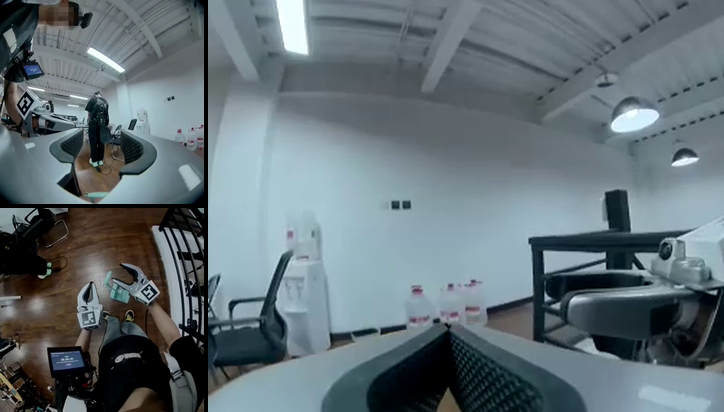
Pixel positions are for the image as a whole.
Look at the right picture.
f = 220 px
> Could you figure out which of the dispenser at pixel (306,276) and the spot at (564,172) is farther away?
I'd go with the spot at (564,172).
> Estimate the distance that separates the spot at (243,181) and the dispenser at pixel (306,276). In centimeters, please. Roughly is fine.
Close to 101 centimeters.
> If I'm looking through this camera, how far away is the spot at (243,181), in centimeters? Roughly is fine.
I'd estimate 128 centimeters.
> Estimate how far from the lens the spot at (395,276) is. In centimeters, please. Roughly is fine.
Approximately 198 centimeters.
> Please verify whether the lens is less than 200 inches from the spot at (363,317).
Yes
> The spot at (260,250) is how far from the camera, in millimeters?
It's roughly 1320 millimeters from the lens.
